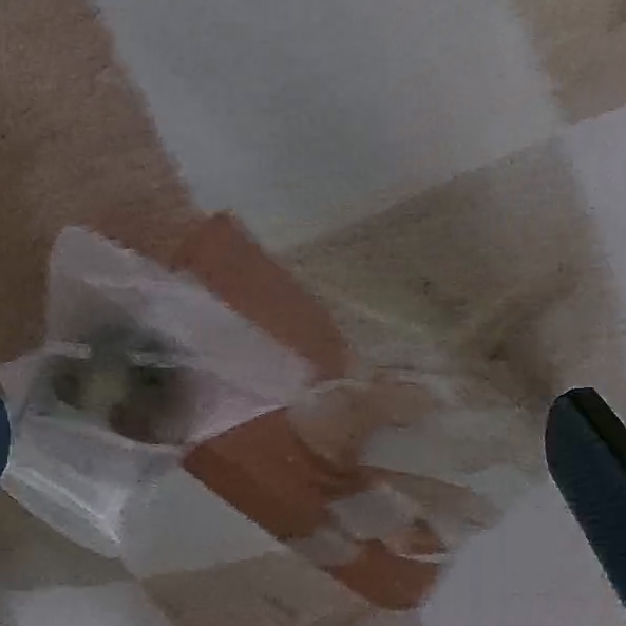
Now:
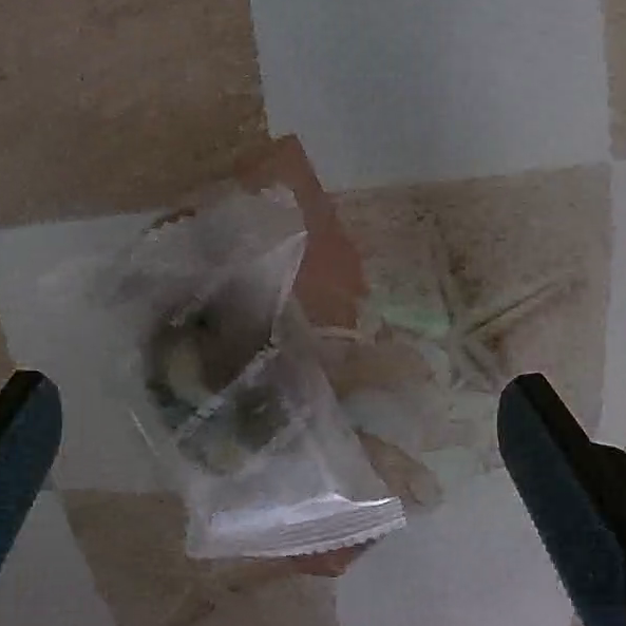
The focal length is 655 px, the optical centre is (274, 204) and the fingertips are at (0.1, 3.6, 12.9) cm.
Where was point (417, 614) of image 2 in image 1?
[515, 625]
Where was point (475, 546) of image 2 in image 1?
[551, 552]
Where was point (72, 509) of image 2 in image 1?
[155, 593]
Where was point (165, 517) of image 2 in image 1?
[238, 586]
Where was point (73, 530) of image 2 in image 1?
[163, 611]
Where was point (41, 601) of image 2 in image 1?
out of view
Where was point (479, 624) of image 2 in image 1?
[582, 622]
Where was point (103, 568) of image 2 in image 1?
out of view
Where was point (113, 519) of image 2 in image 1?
[194, 596]
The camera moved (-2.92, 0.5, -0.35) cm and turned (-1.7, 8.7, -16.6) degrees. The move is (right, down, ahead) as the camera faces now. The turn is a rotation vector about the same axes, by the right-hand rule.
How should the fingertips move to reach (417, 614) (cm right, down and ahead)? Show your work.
In image 1: (515, 625)
Lens distortion: large, but it mostly cancels out here
With the camera's turn undone = (515, 625) rotated by (1.7, -8.7, 16.6) degrees = (286, 621)
Disparity in x = 286 - 417 = -131 px
Pixels from centre = 286 - 274 = 12 px
Depth = (focal length * move right - pixels from centre * move ahead) / disparity = (655 * (-2.92) - 12 * (-0.35)) / (-131) = (-1912.6 - (-4.2)) / (-131) = -1908.4 / (-131) = 14.6 cm
Right of the camera ~ 3.8 cm
Down from the camera ~ 10.9 cm
From the fingertips = (right, down, depth) - fingertips = (3.8, 10.9, 14.6) - (0.1, 3.6, 12.9) = (3.7, 7.3, 1.7) cm
Between the fingers? no
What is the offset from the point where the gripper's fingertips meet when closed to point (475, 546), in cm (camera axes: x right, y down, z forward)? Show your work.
In image 1: (551, 552)
Lens distortion: large, but it mostly cancels out here
With the camera's turn undone = (551, 552) rotated by (1.7, -8.7, 16.6) degrees = (338, 562)
Disparity in x = 338 - 475 = -137 px
Pixels from centre = 338 - 274 = 64 px
Depth = (focal length * move right - pixels from centre * move ahead) / disparity = (655 * (-2.92) - 64 * (-0.35)) / (-137) = (-1912.6 - (-22.4)) / (-137) = -1890.2 / (-137) = 13.8 cm
Right of the camera ~ 4.9 cm
Down from the camera ~ 8.3 cm
From the fingertips = (right, down, depth) - fingertips = (4.9, 8.3, 13.8) - (0.1, 3.6, 12.9) = (4.8, 4.7, 0.9) cm
Between the fingers? no
